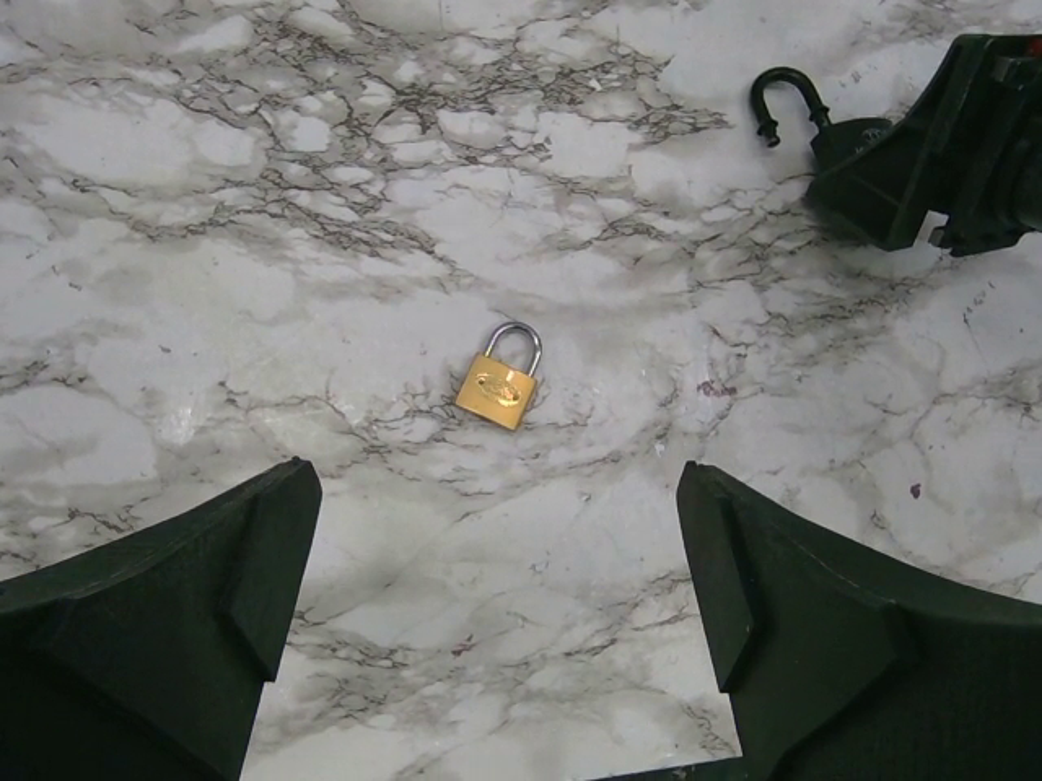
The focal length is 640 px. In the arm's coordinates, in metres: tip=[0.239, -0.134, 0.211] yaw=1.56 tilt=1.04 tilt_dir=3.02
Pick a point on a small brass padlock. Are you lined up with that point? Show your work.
Small brass padlock: at (497, 391)
Where the gripper would land if lowered vertically: (443, 491)
Error right in the image ≈ 0.026 m
Error up in the image ≈ 0.053 m
Image right, in the arm's axes = (cos(yaw), sin(yaw)) = (cos(1.56), sin(1.56)) = (0.011, 1.000)
Image up, in the arm's axes = (-sin(yaw), cos(yaw)) = (-1.000, 0.011)
Move = error right * image right + error up * image up = 0.026 * (0.011, 1.000) + 0.053 * (-1.000, 0.011) = (-0.053, 0.027) m
Target = tip + move = (0.239, -0.134) + (-0.053, 0.027) = (0.186, -0.107) m
Distance to move = sqrt((-0.053)^2 + 0.027^2) = 0.059 m
Lined up (within 0.02 m)? 0.059 >= 0.02, so no
